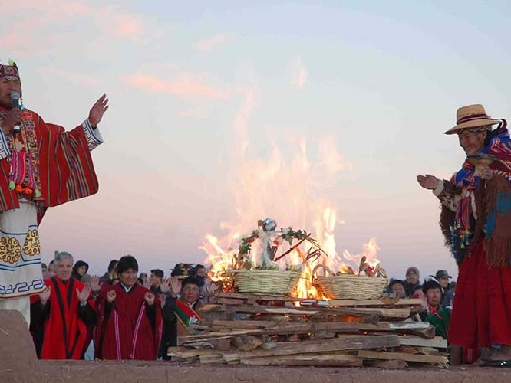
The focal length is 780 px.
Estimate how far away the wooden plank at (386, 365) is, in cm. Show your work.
Edges: (369, 364), (407, 364)
Actual span ≈ 32.7 cm
Apparent span = 407 − 369 = 38 px
Distance from the camera = focal length × actual span / apparent span = 780 × 32.7 / 38 = 671.2 cm
